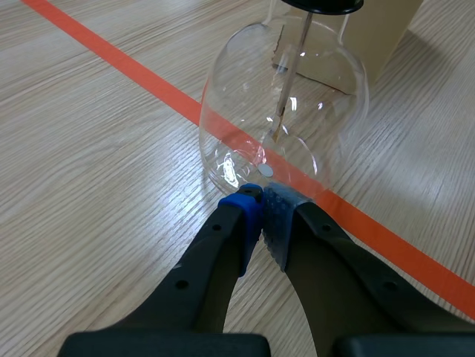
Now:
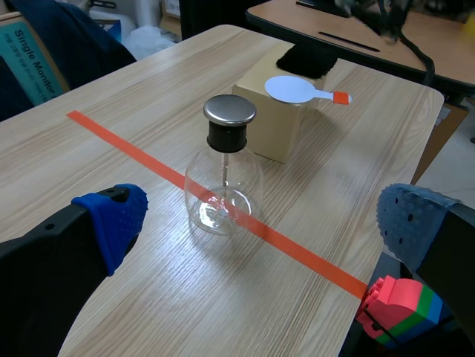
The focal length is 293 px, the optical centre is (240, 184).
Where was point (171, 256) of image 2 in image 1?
[165, 244]
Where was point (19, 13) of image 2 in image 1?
out of view
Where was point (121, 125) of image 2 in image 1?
[103, 19]
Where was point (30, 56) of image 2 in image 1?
out of view
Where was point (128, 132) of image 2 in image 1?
[114, 30]
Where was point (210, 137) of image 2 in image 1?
out of view
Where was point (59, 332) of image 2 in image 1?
on the gripper
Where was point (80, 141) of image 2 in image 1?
[33, 36]
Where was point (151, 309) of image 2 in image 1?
hidden
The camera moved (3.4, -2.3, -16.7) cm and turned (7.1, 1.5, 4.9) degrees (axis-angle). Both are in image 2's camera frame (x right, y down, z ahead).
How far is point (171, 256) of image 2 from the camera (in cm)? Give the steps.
Match in image 1: (165, 244)
Lens distortion: small
Without the rotation = (165, 244) rotated by (-7.1, -1.5, -4.9) degrees = (161, 290)
Parallax in y = 290 − 256 = 34 px
Pixels from centre = 290 − 184 = 106 px
Depth = (focal length × move down − pixels from centre × move ahead) ÷ parallax = (293 × (-2.3) − 106 × (-16.7)) ÷ 34 = (-673.9 − (-1770.2)) ÷ 34 = 1096.3 ÷ 34 = 32.2 cm
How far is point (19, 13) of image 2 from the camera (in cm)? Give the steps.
Match in image 1: out of view, so can't triangulate
Depth by eye ≈ 50.4 cm
